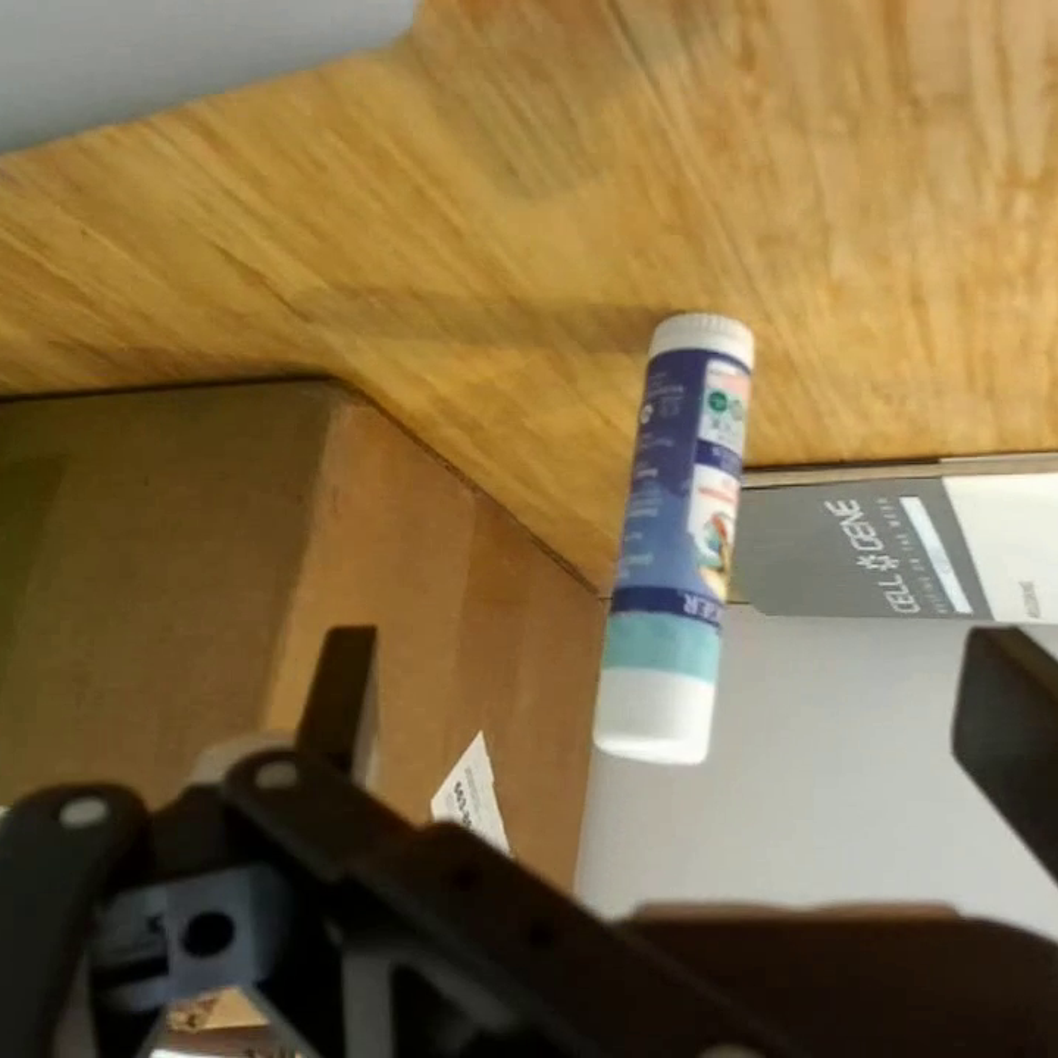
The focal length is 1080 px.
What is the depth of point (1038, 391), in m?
0.235
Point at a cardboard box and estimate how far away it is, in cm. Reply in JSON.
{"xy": [152, 572], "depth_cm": 28.7}
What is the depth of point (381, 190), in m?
0.204
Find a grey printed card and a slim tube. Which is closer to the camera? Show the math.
Grey printed card: at (844, 550), depth ≈ 33.3 cm
Slim tube: at (676, 537), depth ≈ 21.2 cm
Depths: 21.2 < 33.3
Closer: slim tube
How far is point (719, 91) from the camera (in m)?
0.165
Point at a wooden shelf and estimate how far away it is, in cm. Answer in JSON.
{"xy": [989, 219], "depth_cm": 18.2}
